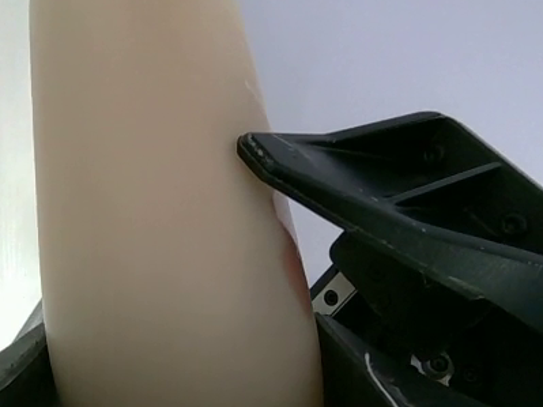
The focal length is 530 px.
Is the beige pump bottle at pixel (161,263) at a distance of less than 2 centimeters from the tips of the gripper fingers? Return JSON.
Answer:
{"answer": false}
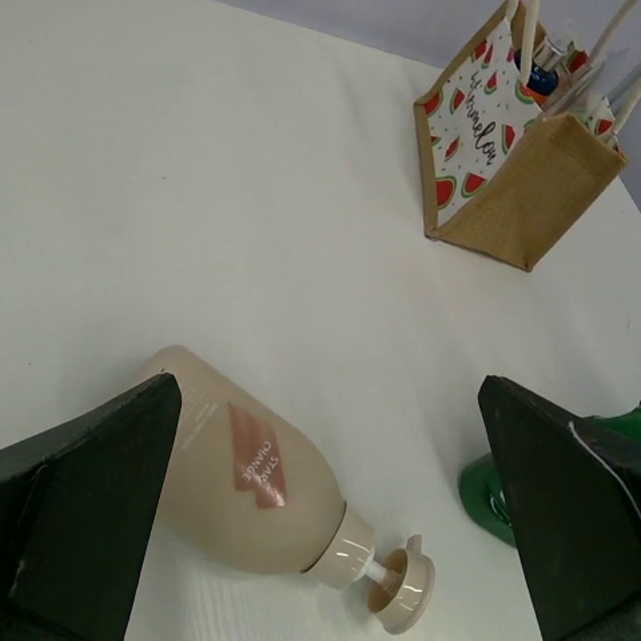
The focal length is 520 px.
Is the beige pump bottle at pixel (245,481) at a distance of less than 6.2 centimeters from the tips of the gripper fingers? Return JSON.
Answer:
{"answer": false}
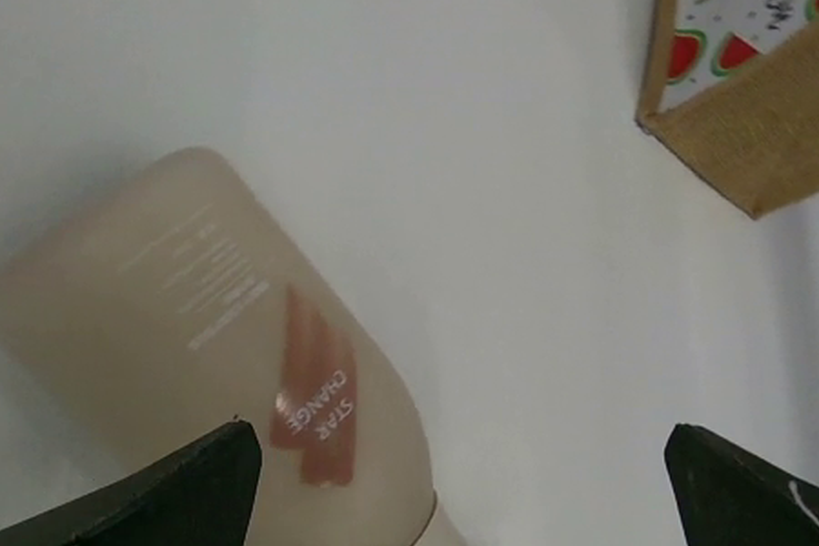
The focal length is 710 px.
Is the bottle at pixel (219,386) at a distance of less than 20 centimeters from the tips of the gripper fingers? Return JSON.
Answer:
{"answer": true}
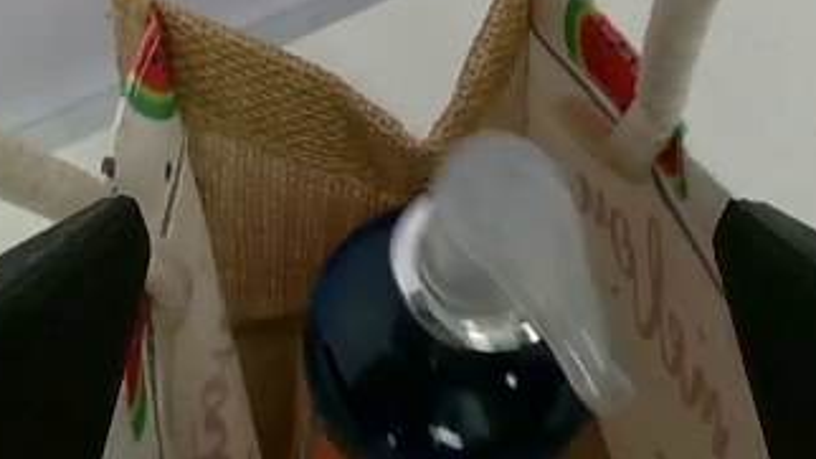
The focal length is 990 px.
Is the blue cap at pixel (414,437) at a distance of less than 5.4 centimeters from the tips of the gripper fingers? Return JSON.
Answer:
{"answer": true}
